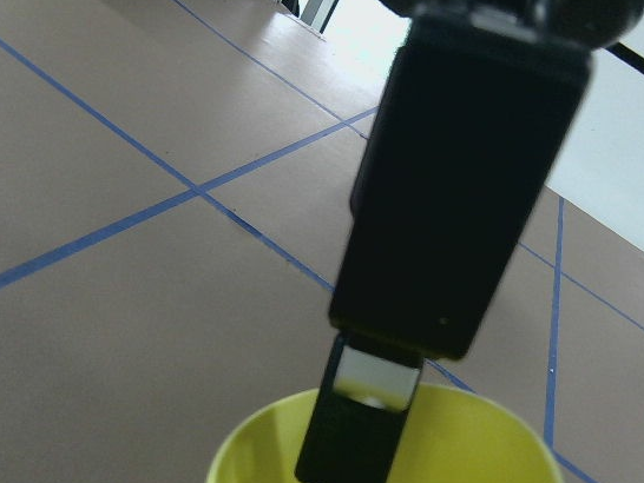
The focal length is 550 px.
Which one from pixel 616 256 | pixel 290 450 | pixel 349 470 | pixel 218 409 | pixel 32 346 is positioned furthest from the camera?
pixel 616 256

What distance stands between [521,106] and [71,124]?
517mm

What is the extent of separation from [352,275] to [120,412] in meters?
0.270

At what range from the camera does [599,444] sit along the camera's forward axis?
20.81 inches

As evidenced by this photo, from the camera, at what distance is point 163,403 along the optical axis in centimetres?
34.1

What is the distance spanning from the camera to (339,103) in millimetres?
922

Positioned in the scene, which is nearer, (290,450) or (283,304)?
(290,450)

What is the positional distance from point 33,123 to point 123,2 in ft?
1.305

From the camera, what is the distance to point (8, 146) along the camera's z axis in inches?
17.78

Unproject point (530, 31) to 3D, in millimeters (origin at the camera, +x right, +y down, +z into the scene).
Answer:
(31, -31, 80)

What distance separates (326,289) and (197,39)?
51.8 cm

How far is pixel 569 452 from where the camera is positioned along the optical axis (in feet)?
1.626

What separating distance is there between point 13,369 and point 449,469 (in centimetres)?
25.9

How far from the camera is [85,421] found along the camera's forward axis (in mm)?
309

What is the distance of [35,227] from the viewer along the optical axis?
400 millimetres

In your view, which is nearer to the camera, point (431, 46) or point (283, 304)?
point (431, 46)

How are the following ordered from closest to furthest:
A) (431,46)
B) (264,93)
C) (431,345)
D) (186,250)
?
(431,46) < (431,345) < (186,250) < (264,93)

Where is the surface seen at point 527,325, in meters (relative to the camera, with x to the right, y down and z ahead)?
(0.244, 0.100, 0.643)

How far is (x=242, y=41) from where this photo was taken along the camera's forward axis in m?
0.922

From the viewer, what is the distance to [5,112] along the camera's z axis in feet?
1.586

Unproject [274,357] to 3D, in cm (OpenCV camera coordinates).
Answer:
(-3.6, 8.7, 41.3)

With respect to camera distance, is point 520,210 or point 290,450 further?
point 290,450

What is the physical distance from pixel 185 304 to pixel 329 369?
30.5cm
